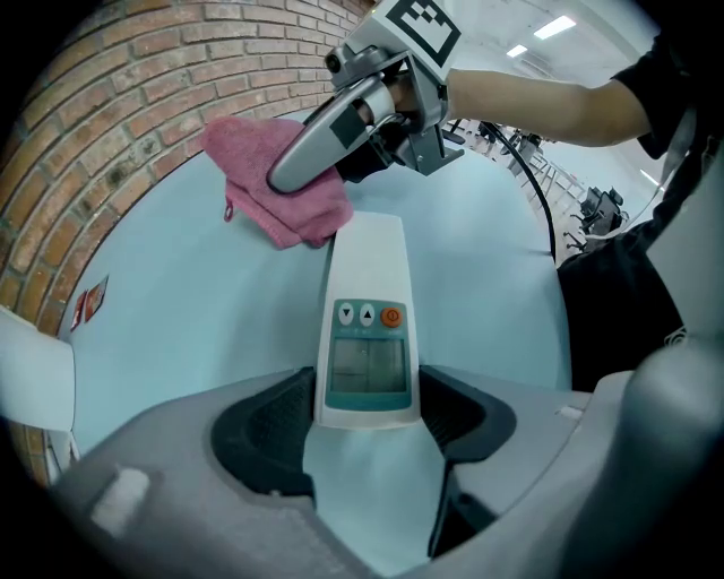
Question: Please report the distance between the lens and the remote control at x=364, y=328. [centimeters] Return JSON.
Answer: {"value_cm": 9.6}

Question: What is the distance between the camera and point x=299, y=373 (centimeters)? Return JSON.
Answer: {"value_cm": 7.6}

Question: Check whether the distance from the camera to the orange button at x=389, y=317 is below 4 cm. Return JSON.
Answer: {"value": false}

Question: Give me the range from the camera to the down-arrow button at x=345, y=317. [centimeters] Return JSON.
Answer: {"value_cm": 9.8}

